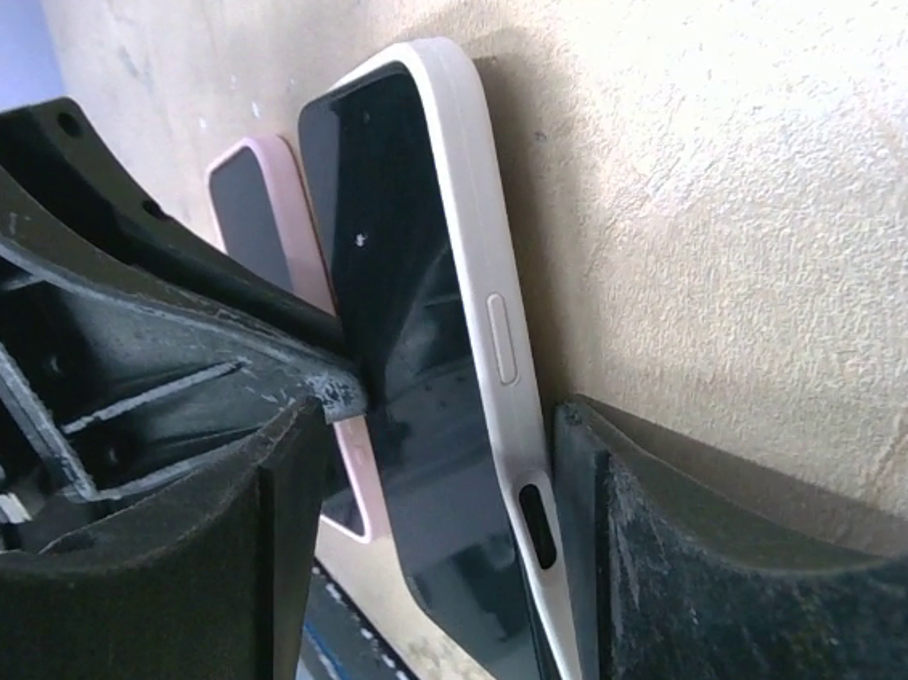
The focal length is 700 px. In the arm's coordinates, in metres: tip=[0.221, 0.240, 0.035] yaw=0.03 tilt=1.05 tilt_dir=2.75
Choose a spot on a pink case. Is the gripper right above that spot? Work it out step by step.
Pink case: pixel (269, 148)
Going straight down, the gripper lands at: (447, 405)
Error right in the picture ≈ -0.122 m
Error up in the picture ≈ 0.027 m
Picture right, in the arm's axes = (cos(yaw), sin(yaw)) = (cos(0.03), sin(0.03)) = (1.000, 0.030)
Picture up, in the arm's axes = (-sin(yaw), cos(yaw)) = (-0.030, 1.000)
Move = error right * picture right + error up * picture up = -0.122 * (1.000, 0.030) + 0.027 * (-0.030, 1.000) = (-0.123, 0.023) m
New position = tip + move = (0.221, 0.240) + (-0.123, 0.023) = (0.098, 0.263) m
Length of the move = sqrt((-0.123)^2 + 0.023^2) = 0.125 m
Lined up (within 0.02 m)? 0.125 >= 0.02, so no
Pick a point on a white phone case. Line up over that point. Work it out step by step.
White phone case: pixel (434, 60)
Going straight down, the gripper lands at: (447, 405)
Error right in the picture ≈ -0.010 m
Error up in the picture ≈ 0.069 m
Picture right, in the arm's axes = (cos(yaw), sin(yaw)) = (cos(0.03), sin(0.03)) = (1.000, 0.030)
Picture up, in the arm's axes = (-sin(yaw), cos(yaw)) = (-0.030, 1.000)
Move = error right * picture right + error up * picture up = -0.010 * (1.000, 0.030) + 0.069 * (-0.030, 1.000) = (-0.012, 0.069) m
New position = tip + move = (0.221, 0.240) + (-0.012, 0.069) = (0.209, 0.309) m
Length of the move = sqrt((-0.012)^2 + 0.069^2) = 0.070 m
Lined up already (within 0.02 m)? 0.070 >= 0.02, so no
